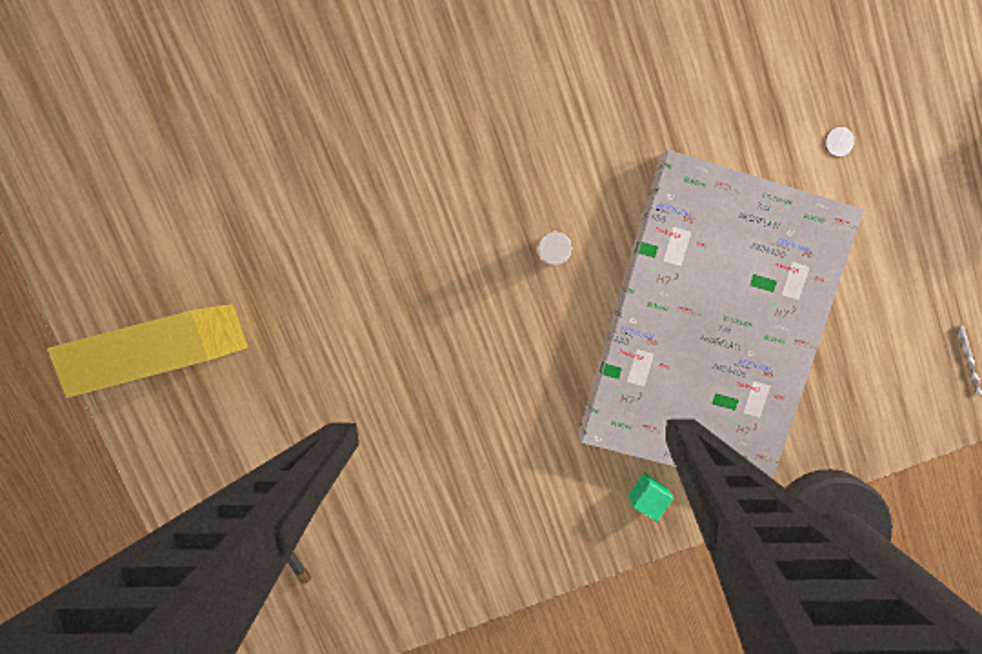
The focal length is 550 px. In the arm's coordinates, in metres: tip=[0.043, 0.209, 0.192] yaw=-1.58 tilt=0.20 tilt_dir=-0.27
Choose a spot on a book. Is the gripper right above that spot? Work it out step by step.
Book: pixel (717, 311)
Spot straight below the gripper: (520, 312)
Error right in the image: about 0.141 m
Error up in the image: about 0.000 m
Image right, in the arm's axes = (cos(yaw), sin(yaw)) = (cos(-1.58), sin(-1.58)) = (-0.009, -1.000)
Image up, in the arm's axes = (-sin(yaw), cos(yaw)) = (1.000, -0.009)
Move = error right * image right + error up * image up = 0.141 * (-0.009, -1.000) + 0.000 * (1.000, -0.009) = (-0.001, -0.141) m
Goal = tip + move = (0.043, 0.209) + (-0.001, -0.141) = (0.042, 0.068) m
Length of the move = sqrt((-0.001)^2 + (-0.141)^2) = 0.141 m
Lined up (within 0.02 m)? 0.141 >= 0.02, so no
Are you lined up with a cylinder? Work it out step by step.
Cylinder: pixel (553, 247)
Spot straight below the gripper: (520, 312)
Error right in the image: about 0.023 m
Error up in the image: about 0.046 m
Image right, in the arm's axes = (cos(yaw), sin(yaw)) = (cos(-1.58), sin(-1.58)) = (-0.009, -1.000)
Image up, in the arm's axes = (-sin(yaw), cos(yaw)) = (1.000, -0.009)
Move = error right * image right + error up * image up = 0.023 * (-0.009, -1.000) + 0.046 * (1.000, -0.009) = (0.046, -0.023) m
Goal = tip + move = (0.043, 0.209) + (0.046, -0.023) = (0.089, 0.186) m
Length of the move = sqrt(0.046^2 + (-0.023)^2) = 0.051 m
Lined up (within 0.02 m)? 0.051 >= 0.02, so no
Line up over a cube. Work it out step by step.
Cube: pixel (650, 496)
Spot straight below the gripper: (520, 312)
Error right in the image: about 0.093 m
Error up in the image: about -0.136 m
Image right, in the arm's axes = (cos(yaw), sin(yaw)) = (cos(-1.58), sin(-1.58)) = (-0.009, -1.000)
Image up, in the arm's axes = (-sin(yaw), cos(yaw)) = (1.000, -0.009)
Move = error right * image right + error up * image up = 0.093 * (-0.009, -1.000) + (-0.136) * (1.000, -0.009) = (-0.137, -0.092) m
Goal = tip + move = (0.043, 0.209) + (-0.137, -0.092) = (-0.094, 0.117) m
Length of the move = sqrt((-0.137)^2 + (-0.092)^2) = 0.165 m
Lined up before the move (within 0.02 m)? 0.165 >= 0.02, so no
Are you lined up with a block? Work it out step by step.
Block: pixel (146, 349)
Spot straight below the gripper: (520, 312)
Error right in the image: about -0.236 m
Error up in the image: about -0.014 m
Image right, in the arm's axes = (cos(yaw), sin(yaw)) = (cos(-1.58), sin(-1.58)) = (-0.009, -1.000)
Image up, in the arm's axes = (-sin(yaw), cos(yaw)) = (1.000, -0.009)
Move = error right * image right + error up * image up = -0.236 * (-0.009, -1.000) + (-0.014) * (1.000, -0.009) = (-0.012, 0.236) m
Goal = tip + move = (0.043, 0.209) + (-0.012, 0.236) = (0.031, 0.445) m
Length of the move = sqrt((-0.012)^2 + 0.236^2) = 0.236 m
Lined up (within 0.02 m)? 0.236 >= 0.02, so no
